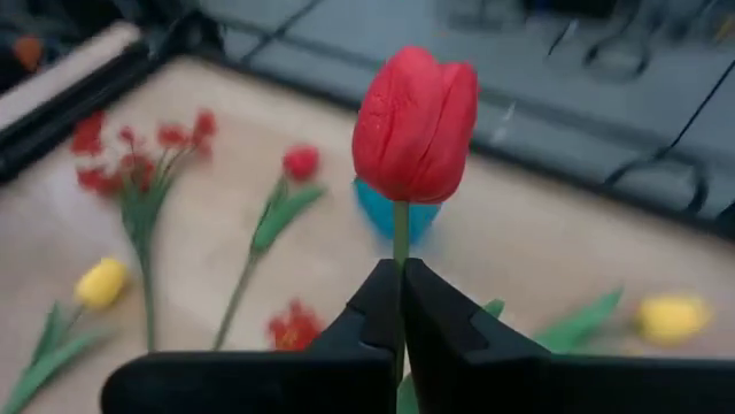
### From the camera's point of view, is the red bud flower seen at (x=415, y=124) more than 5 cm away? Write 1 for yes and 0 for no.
1

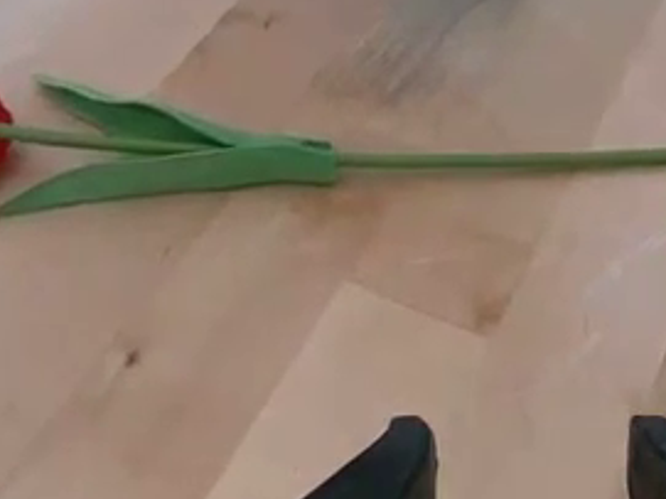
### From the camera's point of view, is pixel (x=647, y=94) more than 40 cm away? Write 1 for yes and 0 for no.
0

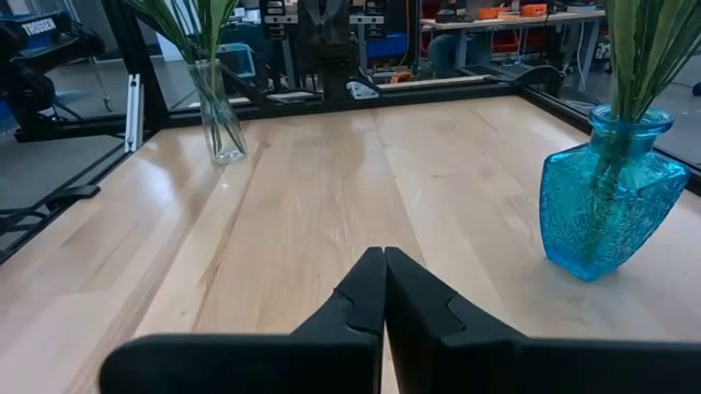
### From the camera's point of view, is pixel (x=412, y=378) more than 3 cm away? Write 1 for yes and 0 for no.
1

